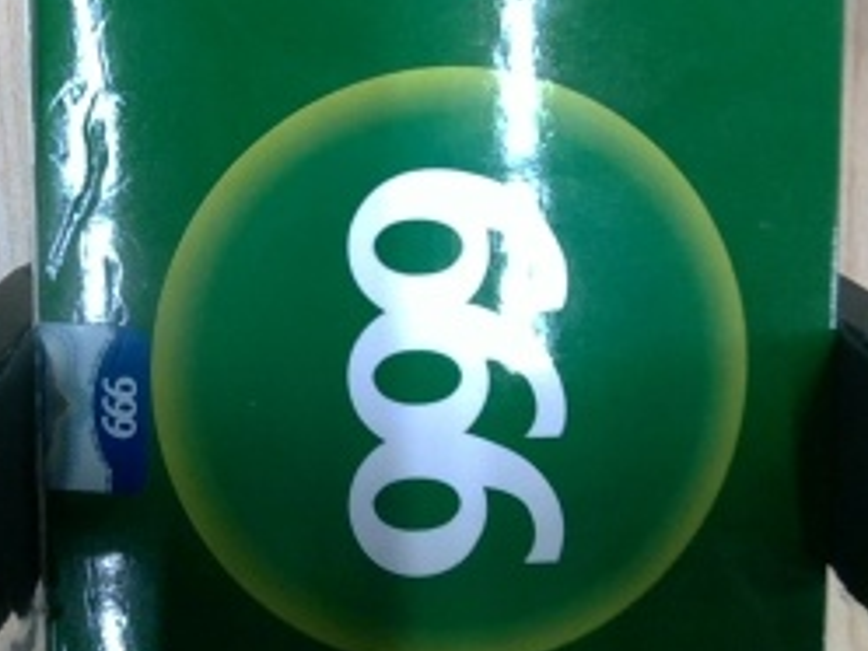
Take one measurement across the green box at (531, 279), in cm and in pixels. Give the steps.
Actual span ≈ 7.6 cm
Opposite edges: (41, 276), (832, 281)
Span in the image = sqrt((832 - 41)^2 + (281 - 276)^2) = 791 px
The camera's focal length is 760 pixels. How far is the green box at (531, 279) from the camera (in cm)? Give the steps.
Distance = focal length * actual span / span in the image = 760 * 7.6 / 791 = 7.3 cm
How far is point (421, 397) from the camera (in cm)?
7.3
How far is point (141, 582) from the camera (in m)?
0.074
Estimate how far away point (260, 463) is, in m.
0.073
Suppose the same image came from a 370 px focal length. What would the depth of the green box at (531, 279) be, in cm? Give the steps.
Distance = focal length * actual span / span in the image = 370 * 7.6 / 791 = 3.6 cm
